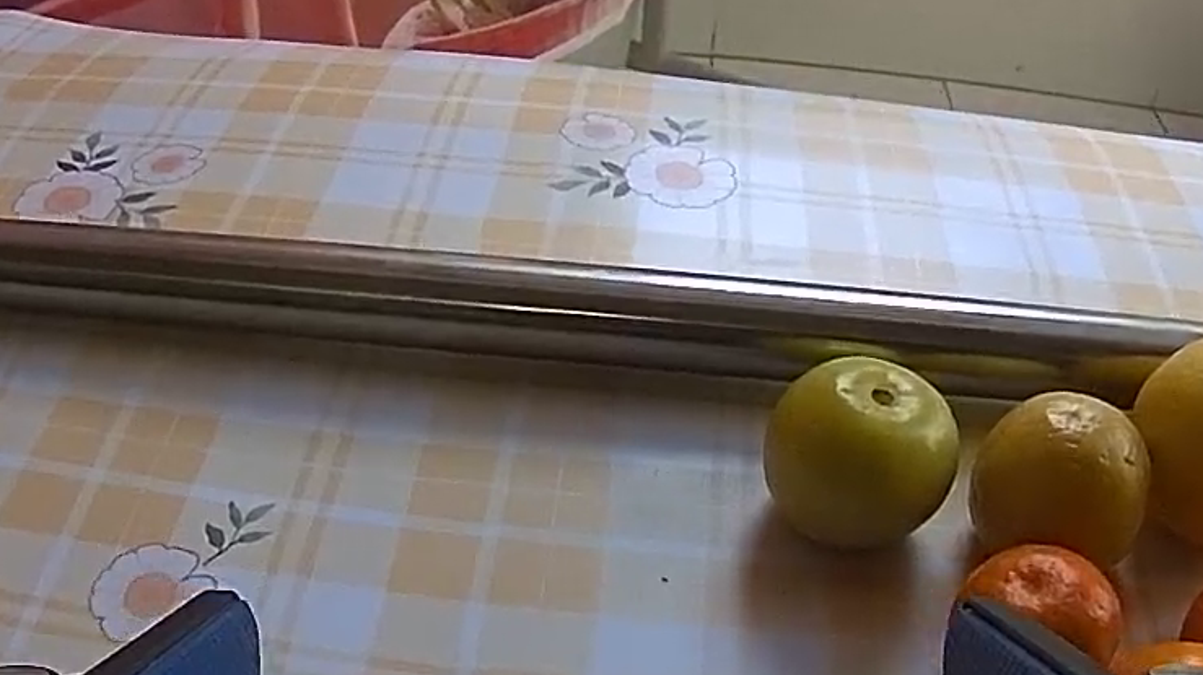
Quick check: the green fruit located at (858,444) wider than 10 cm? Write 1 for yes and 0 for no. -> 0
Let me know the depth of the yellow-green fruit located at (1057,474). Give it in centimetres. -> 27.0 cm.
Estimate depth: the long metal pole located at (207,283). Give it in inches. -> 13.0 in.
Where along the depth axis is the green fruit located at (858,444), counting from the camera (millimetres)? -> 274 mm.
